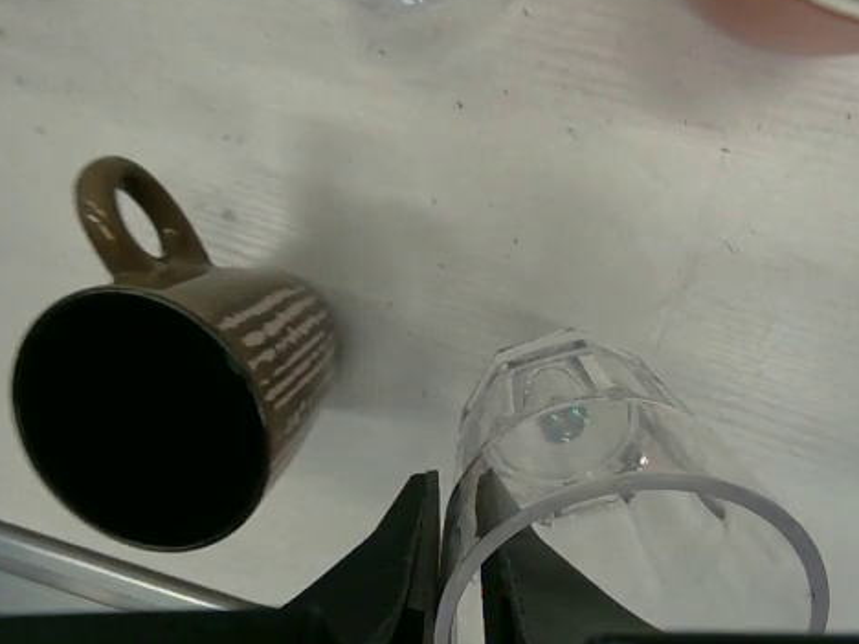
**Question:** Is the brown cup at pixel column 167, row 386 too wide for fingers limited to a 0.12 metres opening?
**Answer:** no

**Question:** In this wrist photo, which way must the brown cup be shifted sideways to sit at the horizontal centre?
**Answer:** right

